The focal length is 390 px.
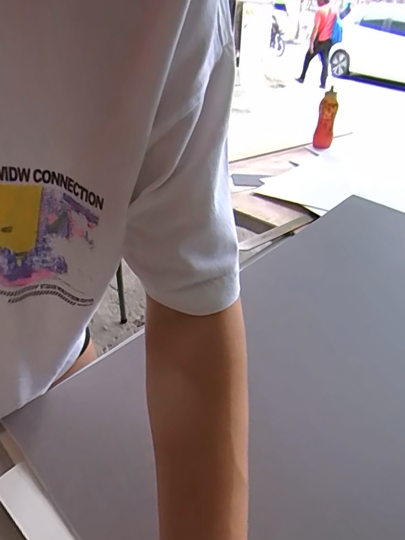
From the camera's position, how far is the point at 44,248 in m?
0.28

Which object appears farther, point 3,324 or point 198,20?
point 3,324

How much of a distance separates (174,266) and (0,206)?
0.369 ft

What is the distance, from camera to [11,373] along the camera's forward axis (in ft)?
1.12

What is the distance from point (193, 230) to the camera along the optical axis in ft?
0.79

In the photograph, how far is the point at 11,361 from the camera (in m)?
0.33

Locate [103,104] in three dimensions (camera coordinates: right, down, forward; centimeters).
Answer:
(-5.3, -8.9, 20.7)

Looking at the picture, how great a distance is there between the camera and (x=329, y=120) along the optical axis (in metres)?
1.22

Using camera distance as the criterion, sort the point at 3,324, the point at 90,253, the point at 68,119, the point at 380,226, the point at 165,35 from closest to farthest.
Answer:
the point at 165,35
the point at 68,119
the point at 90,253
the point at 3,324
the point at 380,226

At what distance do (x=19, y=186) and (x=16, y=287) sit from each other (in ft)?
0.27

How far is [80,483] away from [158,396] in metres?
0.15

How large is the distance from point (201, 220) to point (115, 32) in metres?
0.11

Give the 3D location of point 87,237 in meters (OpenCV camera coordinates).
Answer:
(-0.077, -0.022, 0.258)

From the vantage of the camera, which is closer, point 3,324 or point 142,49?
point 142,49

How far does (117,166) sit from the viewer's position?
22.2cm

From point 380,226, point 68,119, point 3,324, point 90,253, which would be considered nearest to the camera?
point 68,119

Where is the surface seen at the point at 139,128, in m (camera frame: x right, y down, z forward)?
(-0.034, -0.077, 0.211)

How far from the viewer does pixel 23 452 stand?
0.37 metres

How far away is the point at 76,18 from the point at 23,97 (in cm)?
4.9

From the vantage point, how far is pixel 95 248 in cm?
26.0

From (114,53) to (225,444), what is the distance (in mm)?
240

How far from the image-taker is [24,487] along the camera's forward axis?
1.122 ft

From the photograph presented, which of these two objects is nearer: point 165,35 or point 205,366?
point 165,35
